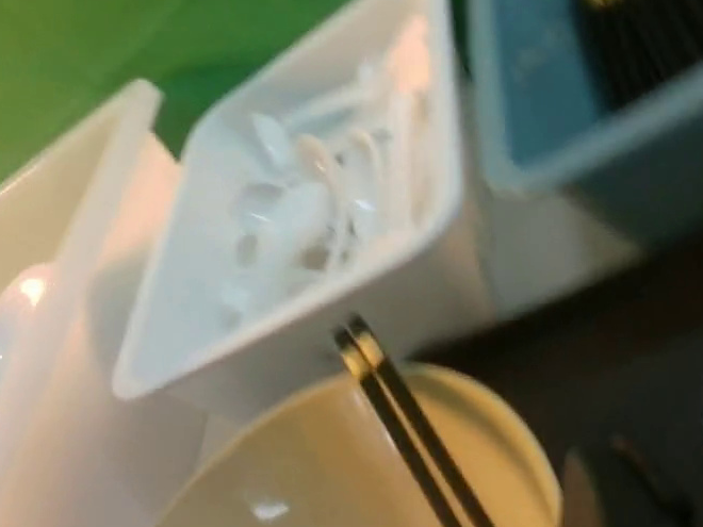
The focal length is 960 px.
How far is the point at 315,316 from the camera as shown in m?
0.48

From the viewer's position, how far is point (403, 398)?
0.35 m

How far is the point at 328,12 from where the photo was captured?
684 mm

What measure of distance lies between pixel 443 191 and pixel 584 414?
0.384 feet

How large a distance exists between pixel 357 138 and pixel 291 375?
0.16 metres

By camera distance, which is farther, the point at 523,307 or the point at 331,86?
the point at 331,86

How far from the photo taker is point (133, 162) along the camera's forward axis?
24.82 inches

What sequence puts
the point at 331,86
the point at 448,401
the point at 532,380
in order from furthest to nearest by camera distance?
the point at 331,86
the point at 532,380
the point at 448,401

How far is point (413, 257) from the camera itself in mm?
446

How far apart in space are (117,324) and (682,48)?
355mm

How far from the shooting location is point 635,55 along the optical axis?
0.55 m

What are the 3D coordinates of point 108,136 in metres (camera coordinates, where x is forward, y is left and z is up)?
(0.718, 0.183, 0.095)

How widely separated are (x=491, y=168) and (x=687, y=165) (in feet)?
0.26

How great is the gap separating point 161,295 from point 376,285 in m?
0.18

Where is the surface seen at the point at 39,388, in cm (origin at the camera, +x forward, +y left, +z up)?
(48.9, 15.9, -6.4)

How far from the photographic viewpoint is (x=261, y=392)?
0.54 meters

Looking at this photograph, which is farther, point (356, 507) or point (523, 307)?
point (523, 307)

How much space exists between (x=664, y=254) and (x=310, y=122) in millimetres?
300

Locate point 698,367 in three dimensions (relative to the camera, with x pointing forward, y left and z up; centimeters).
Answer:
(40.0, -14.0, -4.2)

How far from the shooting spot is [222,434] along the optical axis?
23.47 inches

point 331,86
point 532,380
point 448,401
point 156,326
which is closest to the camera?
point 448,401

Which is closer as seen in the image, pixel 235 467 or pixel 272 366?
pixel 235 467

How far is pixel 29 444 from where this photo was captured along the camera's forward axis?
47.5 cm
